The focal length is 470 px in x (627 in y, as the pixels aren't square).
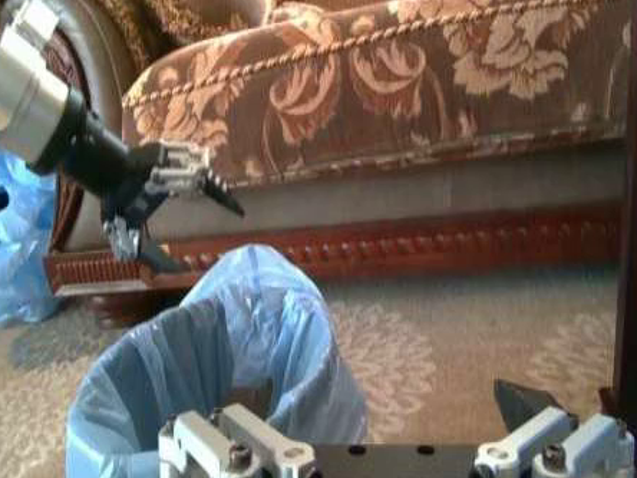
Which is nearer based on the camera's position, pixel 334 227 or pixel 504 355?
pixel 504 355

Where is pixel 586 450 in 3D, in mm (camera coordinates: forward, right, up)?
(125, 76, -45)

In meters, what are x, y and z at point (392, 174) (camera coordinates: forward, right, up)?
(0.910, 0.147, 0.096)

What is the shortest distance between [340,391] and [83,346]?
94.4cm

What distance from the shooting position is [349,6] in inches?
62.81

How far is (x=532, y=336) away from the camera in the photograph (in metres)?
0.838

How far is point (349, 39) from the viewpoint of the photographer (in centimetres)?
82.3

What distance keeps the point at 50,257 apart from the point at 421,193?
860 mm

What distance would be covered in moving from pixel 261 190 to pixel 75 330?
0.593 metres

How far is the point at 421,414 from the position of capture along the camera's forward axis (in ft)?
2.400

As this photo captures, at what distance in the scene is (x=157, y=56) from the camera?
3.495 feet

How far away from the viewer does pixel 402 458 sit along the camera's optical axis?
133mm

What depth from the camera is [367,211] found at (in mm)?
950

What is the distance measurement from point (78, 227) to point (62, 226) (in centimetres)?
4.0

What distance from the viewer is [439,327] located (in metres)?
0.919

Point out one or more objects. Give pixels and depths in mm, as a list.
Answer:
- bag (215, 375): 509 mm

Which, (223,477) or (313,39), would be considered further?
(313,39)

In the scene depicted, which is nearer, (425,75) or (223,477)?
(223,477)
